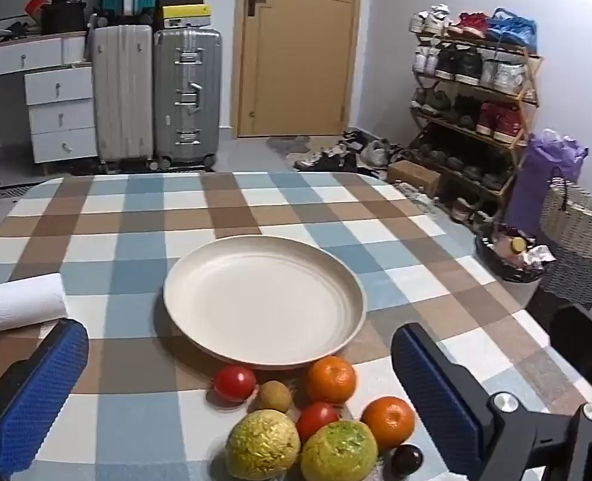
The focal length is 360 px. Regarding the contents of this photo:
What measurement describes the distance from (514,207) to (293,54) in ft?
6.34

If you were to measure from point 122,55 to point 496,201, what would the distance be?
2.05m

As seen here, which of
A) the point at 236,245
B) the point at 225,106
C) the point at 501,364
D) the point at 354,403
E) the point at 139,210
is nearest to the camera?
the point at 354,403

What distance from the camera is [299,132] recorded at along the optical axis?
2.91 m

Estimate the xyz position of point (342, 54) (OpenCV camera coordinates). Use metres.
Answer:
(0.423, -1.496, 2.689)

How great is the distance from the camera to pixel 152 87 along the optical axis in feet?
5.57

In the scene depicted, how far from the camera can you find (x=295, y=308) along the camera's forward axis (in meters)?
0.42

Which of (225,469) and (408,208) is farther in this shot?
(408,208)

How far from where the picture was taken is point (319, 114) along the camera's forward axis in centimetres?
289.1

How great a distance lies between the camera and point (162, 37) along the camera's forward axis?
1.55m

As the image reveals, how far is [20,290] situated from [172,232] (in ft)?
0.84

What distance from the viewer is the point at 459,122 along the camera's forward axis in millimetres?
1800

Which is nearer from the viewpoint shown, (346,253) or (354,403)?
(354,403)

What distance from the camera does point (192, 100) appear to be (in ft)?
5.83

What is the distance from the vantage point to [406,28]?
7.483 feet

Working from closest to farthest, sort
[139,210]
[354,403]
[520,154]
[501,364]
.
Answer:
[354,403] < [501,364] < [139,210] < [520,154]

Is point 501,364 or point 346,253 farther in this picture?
point 346,253

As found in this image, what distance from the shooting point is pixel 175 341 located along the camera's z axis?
0.35 metres

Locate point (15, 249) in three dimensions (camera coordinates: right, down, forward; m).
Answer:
(-0.400, 0.019, 0.412)

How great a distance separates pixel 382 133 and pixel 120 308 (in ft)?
9.01

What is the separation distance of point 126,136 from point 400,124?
75.74 inches

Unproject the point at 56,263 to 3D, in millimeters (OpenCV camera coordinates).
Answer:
(-315, 35, 408)

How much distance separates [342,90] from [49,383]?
10.147 feet
